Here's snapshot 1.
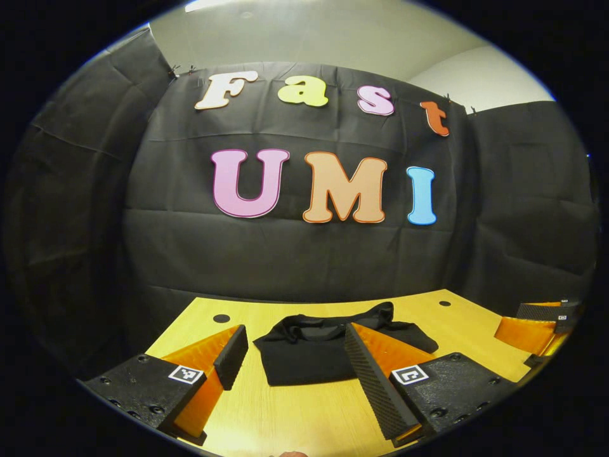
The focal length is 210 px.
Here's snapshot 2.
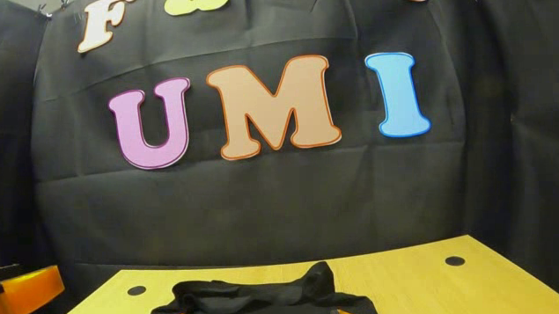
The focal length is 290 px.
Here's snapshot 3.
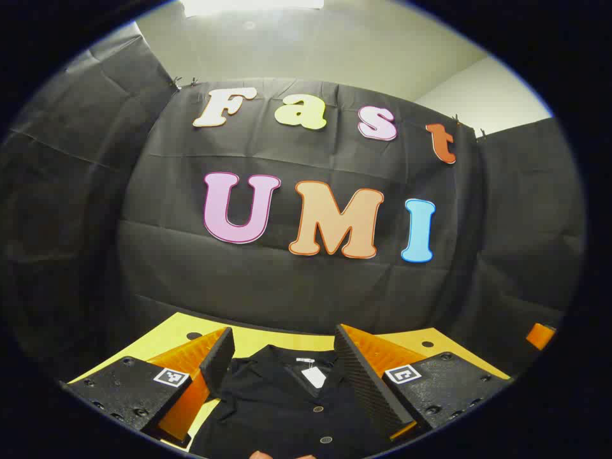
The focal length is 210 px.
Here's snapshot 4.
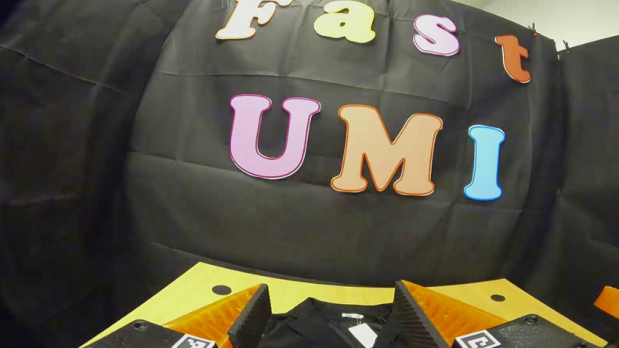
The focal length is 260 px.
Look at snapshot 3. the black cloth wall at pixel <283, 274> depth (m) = 0.675
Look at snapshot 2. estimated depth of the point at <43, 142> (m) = 0.919
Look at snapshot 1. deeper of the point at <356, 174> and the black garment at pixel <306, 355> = point at <356, 174>
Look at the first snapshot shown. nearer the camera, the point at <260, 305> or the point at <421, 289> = point at <260, 305>
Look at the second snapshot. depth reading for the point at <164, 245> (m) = 0.873
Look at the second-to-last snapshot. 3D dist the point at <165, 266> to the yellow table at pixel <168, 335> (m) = 0.329
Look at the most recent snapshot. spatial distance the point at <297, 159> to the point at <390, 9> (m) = 0.737
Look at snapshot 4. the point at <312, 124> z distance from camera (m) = 0.719
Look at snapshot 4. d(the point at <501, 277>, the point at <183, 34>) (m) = 1.696
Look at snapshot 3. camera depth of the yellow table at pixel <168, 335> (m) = 0.404
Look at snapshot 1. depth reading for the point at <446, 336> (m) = 0.384
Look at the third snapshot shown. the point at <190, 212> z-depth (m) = 0.672
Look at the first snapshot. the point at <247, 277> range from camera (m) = 0.687
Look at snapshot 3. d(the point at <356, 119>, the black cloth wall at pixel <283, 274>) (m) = 0.787
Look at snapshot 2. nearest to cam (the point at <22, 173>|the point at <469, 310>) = point at <469, 310>
